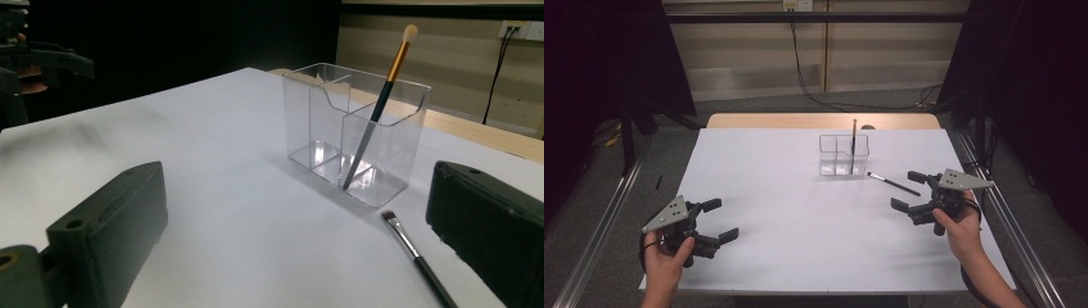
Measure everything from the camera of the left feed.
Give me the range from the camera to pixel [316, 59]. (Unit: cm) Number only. 128.5
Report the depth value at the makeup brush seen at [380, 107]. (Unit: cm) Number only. 25.1
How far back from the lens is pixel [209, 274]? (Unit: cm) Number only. 20.6
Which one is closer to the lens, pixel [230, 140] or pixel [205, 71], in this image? pixel [230, 140]
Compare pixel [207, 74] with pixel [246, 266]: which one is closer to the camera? pixel [246, 266]
